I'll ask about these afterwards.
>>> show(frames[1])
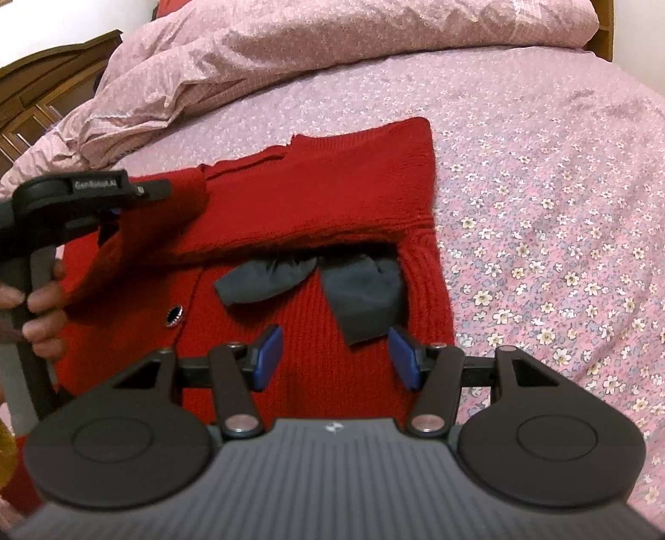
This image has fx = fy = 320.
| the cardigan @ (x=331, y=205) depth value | 0.242m |
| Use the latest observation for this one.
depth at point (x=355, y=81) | 0.474m |
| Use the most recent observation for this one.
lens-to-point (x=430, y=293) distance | 0.170m |
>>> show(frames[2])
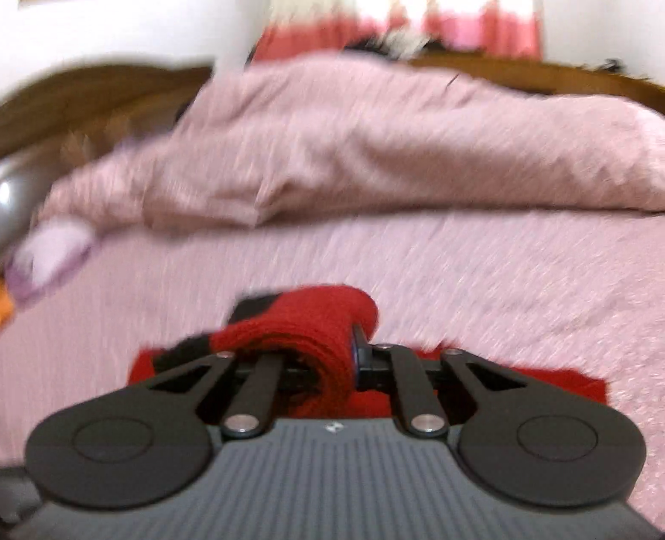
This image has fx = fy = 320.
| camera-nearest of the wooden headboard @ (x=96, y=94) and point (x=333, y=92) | point (x=333, y=92) |
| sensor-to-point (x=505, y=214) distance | 0.477m |
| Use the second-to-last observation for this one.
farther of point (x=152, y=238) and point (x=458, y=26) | point (x=458, y=26) |
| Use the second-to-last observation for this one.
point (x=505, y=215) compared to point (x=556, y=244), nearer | point (x=556, y=244) |
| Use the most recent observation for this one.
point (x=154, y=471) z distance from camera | 0.040m |
